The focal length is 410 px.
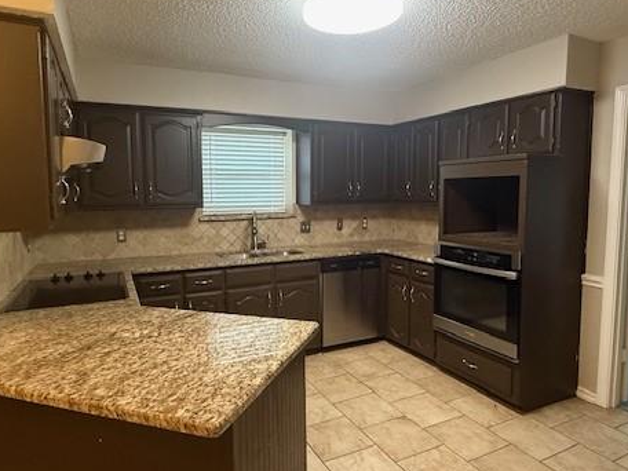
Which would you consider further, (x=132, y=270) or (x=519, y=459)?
(x=132, y=270)

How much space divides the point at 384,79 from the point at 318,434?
3.14 meters

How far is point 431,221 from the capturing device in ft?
14.4

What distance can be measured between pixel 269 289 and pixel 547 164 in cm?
235

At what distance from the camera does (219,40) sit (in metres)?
2.85

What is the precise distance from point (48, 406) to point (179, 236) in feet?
8.70

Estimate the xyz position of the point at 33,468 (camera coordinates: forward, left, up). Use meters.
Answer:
(1.31, 0.88, -0.73)

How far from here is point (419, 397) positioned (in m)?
3.09

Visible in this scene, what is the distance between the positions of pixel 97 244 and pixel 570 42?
3948 mm

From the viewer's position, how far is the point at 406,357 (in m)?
3.82

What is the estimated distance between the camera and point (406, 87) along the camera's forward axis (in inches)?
169

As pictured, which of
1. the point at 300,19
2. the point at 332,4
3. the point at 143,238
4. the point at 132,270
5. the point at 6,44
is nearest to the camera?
the point at 6,44

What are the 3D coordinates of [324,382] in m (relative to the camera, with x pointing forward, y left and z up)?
(3.35, -0.08, -1.18)

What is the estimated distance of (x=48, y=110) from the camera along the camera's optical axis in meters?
1.60

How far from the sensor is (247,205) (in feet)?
13.7

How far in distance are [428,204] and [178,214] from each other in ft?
8.15

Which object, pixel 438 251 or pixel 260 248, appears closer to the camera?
pixel 438 251

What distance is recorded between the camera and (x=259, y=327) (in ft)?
5.63

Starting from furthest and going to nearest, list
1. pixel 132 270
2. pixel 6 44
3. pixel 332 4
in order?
pixel 132 270 > pixel 332 4 > pixel 6 44

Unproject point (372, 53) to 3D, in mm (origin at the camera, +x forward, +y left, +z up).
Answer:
(3155, -455, 1424)

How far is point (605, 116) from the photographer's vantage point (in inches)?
113

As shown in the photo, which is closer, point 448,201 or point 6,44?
point 6,44

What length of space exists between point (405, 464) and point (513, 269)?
55.5 inches
